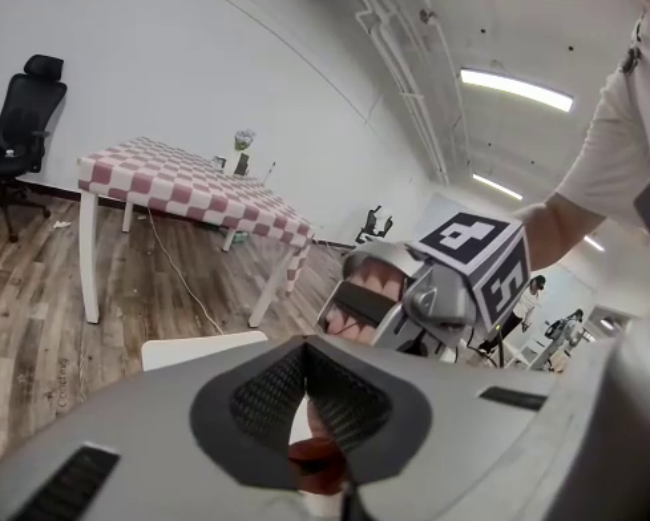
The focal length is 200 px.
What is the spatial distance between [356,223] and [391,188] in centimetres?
107.5

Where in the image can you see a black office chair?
(13, 141)

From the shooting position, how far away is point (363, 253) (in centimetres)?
19.0

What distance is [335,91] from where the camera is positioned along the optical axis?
1.874m

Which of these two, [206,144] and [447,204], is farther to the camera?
[447,204]

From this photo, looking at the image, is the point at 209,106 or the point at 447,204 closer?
the point at 209,106

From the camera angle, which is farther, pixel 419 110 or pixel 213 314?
pixel 419 110

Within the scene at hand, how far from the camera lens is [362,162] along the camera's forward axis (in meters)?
2.854

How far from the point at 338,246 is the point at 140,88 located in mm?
3378

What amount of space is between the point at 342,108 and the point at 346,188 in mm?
1140

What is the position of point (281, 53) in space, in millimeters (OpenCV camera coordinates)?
(-347, -1904, 1266)

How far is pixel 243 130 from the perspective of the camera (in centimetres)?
94.6

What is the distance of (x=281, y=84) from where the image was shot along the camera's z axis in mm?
1462

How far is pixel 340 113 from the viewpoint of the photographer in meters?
2.116

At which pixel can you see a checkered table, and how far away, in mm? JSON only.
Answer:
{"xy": [196, 188], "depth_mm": 595}

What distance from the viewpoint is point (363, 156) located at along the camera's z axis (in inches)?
110.43

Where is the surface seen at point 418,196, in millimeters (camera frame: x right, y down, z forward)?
(2367, -1572, 4734)

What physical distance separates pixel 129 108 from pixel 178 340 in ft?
5.544

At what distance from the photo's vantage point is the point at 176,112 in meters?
1.052
